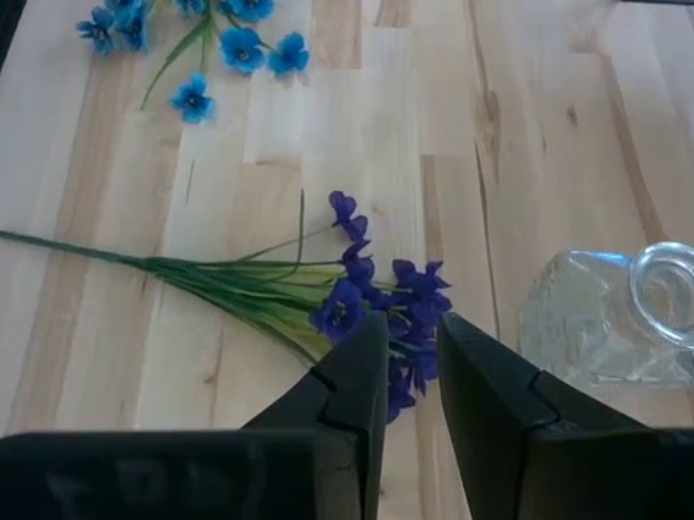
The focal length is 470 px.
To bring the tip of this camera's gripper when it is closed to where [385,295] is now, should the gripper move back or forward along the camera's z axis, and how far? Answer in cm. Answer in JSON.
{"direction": "forward", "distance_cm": 16.8}

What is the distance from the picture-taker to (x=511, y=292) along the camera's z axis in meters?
0.312

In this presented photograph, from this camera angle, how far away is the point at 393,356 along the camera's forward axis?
280mm

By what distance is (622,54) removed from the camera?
395mm

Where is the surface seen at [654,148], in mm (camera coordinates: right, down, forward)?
(248, -91, 359)

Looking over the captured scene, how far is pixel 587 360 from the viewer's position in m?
0.211

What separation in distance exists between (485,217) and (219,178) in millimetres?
192

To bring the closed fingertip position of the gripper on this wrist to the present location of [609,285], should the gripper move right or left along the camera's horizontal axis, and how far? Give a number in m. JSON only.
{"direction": "right", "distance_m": 0.104}

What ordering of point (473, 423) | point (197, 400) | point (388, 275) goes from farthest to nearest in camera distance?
point (388, 275) → point (197, 400) → point (473, 423)

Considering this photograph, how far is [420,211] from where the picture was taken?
1.092 feet

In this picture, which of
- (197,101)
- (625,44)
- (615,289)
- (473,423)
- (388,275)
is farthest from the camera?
(625,44)

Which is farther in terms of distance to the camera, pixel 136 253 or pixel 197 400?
pixel 136 253

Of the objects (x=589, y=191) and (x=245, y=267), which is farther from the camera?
(x=589, y=191)

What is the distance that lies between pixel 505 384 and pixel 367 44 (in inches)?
14.86

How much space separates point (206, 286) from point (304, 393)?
243 mm

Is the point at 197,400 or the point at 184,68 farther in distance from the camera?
the point at 184,68

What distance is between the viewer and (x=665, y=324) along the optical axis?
179 mm

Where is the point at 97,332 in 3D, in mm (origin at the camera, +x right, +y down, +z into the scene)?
(-153, 45, 297)

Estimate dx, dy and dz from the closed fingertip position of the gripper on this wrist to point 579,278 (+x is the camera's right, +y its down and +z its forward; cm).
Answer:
(9.5, -0.9, 11.1)

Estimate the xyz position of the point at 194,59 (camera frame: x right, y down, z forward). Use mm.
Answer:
(-120, -159, 377)

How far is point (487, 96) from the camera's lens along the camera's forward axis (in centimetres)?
37.3

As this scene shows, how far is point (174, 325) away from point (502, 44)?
13.61 inches

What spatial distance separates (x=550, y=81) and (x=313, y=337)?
0.290 meters

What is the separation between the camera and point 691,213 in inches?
13.30

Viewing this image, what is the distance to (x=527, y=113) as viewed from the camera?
36.8cm

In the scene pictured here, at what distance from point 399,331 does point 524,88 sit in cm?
24.1

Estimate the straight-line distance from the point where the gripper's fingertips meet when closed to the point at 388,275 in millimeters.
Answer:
207
